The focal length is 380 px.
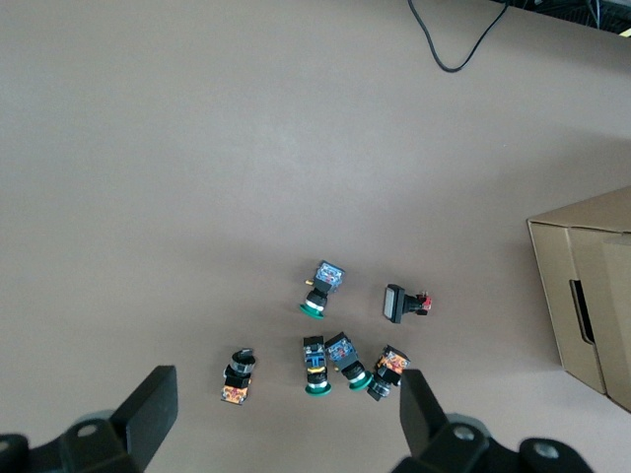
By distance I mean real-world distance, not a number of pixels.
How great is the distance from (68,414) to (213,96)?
1.695 feet

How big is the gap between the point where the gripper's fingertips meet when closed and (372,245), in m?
0.405

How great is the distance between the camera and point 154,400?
0.129m

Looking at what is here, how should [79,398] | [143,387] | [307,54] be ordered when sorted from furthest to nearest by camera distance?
[79,398]
[307,54]
[143,387]

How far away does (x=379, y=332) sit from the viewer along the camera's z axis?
56.9 cm

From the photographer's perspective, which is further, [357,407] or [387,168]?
[357,407]

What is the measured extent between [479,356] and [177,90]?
0.587 m

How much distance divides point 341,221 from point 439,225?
0.469 feet

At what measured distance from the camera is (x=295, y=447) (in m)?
0.584

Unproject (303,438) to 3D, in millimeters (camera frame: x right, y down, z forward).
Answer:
(-23, 307, 583)

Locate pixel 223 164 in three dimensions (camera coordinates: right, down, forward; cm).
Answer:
(-13.3, -10.4, 53.7)

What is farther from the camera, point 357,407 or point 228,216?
point 357,407

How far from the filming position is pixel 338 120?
21.11 inches

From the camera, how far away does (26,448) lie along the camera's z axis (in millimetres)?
105

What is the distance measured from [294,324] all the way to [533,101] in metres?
0.473

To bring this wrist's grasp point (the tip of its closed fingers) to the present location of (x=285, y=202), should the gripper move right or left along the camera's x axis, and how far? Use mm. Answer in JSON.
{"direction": "left", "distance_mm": 36}

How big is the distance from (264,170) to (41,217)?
32.3 centimetres

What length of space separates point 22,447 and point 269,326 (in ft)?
1.528

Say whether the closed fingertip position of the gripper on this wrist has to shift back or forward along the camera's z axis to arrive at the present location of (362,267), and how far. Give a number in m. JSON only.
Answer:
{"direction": "forward", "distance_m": 0.395}

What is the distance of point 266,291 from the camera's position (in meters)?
0.557

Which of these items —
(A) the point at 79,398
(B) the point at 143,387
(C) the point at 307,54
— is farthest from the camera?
(A) the point at 79,398

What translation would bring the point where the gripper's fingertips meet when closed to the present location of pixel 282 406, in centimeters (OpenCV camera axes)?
(-4.3, 19.6, 41.2)

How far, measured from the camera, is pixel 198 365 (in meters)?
0.565

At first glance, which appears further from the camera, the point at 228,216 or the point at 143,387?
the point at 228,216

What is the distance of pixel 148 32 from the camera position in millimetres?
515

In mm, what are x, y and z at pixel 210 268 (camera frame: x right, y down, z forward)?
(-155, 44, 551)

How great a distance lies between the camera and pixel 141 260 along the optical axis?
546 mm
